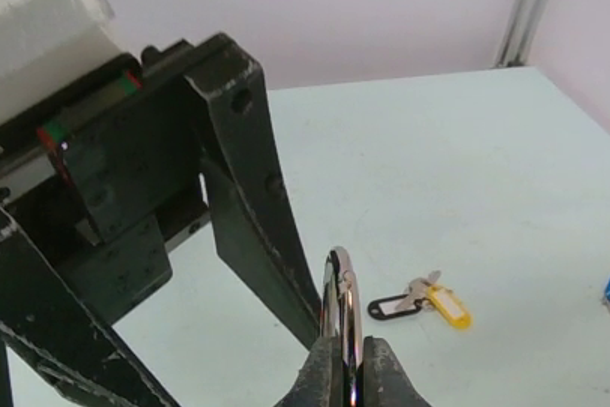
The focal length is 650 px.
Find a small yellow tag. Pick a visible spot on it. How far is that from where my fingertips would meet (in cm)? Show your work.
Where the fingertips would meet: pixel (356, 351), depth ≈ 14.9 cm
Small yellow tag: pixel (443, 298), depth ≈ 56.2 cm
Forward = object depth − fingertip depth = 56.2 − 14.9 = 41.3 cm
Right of the fingertips ≈ 7.5 cm
Down from the fingertips ≈ 0.1 cm
Straight-line distance = √(forward² + right² + down²) = √(41.3² + 7.5² + 0.1²) = 42.0 cm
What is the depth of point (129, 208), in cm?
20.1
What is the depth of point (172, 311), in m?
0.514
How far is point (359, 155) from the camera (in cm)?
69.8
